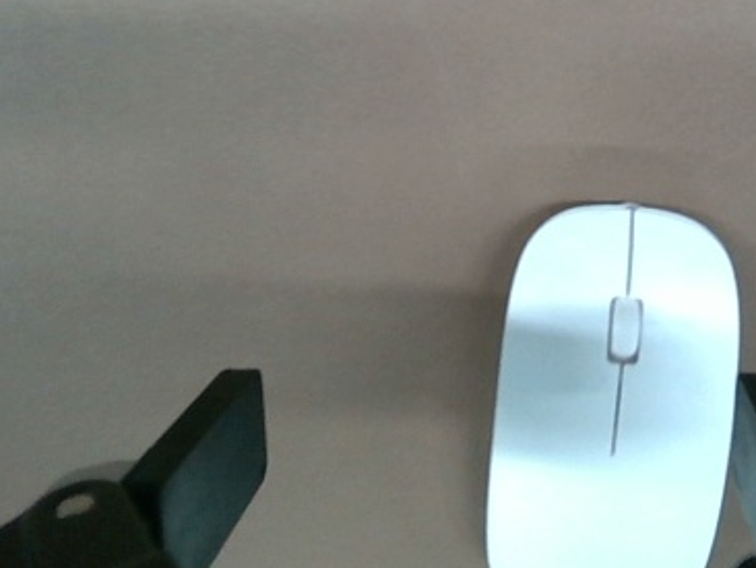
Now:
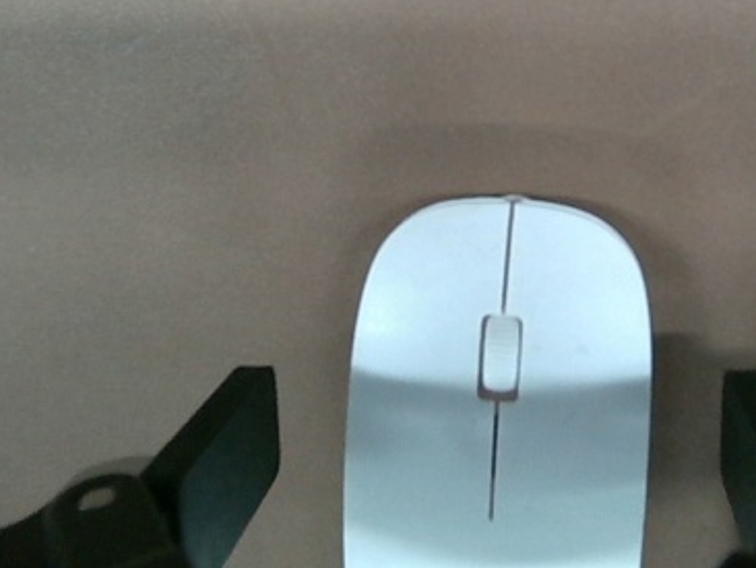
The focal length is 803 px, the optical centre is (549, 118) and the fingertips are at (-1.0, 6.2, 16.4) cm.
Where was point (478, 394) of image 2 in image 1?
[607, 359]
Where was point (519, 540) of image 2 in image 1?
[633, 473]
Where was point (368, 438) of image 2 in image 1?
[518, 391]
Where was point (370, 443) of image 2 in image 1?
[521, 393]
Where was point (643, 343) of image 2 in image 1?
[734, 322]
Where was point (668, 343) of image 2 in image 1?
[741, 324]
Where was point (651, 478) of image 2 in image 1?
[733, 435]
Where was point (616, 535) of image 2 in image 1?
[707, 473]
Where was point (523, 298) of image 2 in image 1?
[643, 285]
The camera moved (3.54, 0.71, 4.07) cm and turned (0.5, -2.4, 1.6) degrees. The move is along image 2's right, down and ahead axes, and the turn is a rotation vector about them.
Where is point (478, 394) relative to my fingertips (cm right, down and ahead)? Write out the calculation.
Same point in image 1: (607, 359)
Lens distortion: small
With the camera's turn undone = (607, 359) rotated by (-0.5, 2.4, -1.6) degrees = (648, 365)
Disparity in x = 648 - 478 = 170 px
Pixels from centre = 648 - 549 = 99 px
Depth = (focal length * move right - pixels from centre * move ahead) / disparity = (803 * 3.54 - 99 * 4.07) / 170 = (2842.62 - 402.93) / 170 = 2439.69 / 170 = 14.4 cm
Right of the camera = (x - centre x) * depth / focal length = (478 - 549) * 14.4 / 803 = -1.3 cm
Down from the camera = (y - centre y) * depth / focal length = (394 - 118) * 14.4 / 803 = 4.9 cm
From the fingertips = (right, down, depth) - fingertips = (-1.3, 4.9, 14.4) - (-1.0, 6.2, 16.4) = (-0.3, -1.3, -2.0) cm
Would closing now pinch that exact spot? maybe
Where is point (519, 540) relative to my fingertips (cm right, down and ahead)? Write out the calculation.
Same point in image 1: (633, 473)
Lens distortion: small
With the camera's turn undone = (633, 473) rotated by (-0.5, 2.4, -1.6) degrees = (678, 480)
Disparity in x = 678 - 519 = 159 px
Pixels from centre = 678 - 549 = 129 px
Depth = (focal length * move right - pixels from centre * move ahead) / disparity = (803 * 3.54 - 129 * 4.07) / 159 = (2842.62 - 525.03) / 159 = 2317.59 / 159 = 14.6 cm
Right of the camera = (x - centre x) * depth / focal length = (519 - 549) * 14.6 / 803 = -0.5 cm
Down from the camera = (y - centre y) * depth / focal length = (540 - 118) * 14.6 / 803 = 7.7 cm
From the fingertips = (right, down, depth) - fingertips = (-0.5, 7.7, 14.6) - (-1.0, 6.2, 16.4) = (0.5, 1.5, -1.8) cm
Would closing now pinch that exact spot? maybe
